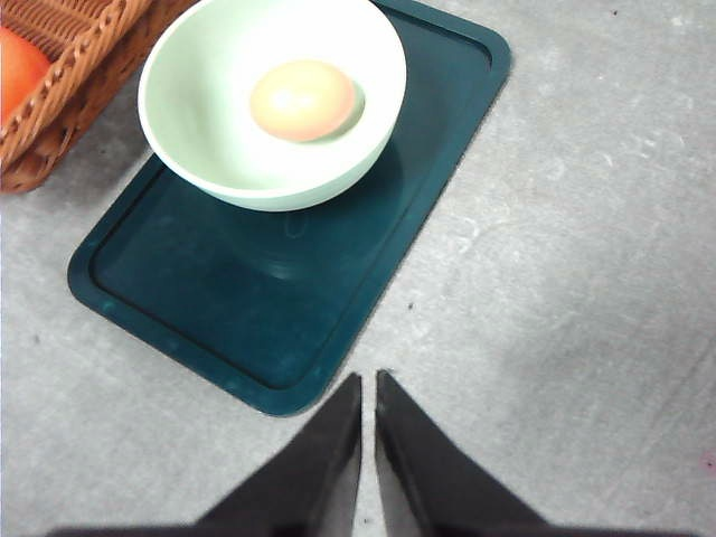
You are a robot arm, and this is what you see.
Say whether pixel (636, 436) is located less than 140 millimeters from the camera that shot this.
Nope

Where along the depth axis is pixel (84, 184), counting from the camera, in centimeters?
31.2

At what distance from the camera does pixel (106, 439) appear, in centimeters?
25.9

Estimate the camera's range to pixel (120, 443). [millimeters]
258

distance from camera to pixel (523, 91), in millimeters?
316

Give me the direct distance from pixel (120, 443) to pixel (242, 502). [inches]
8.8

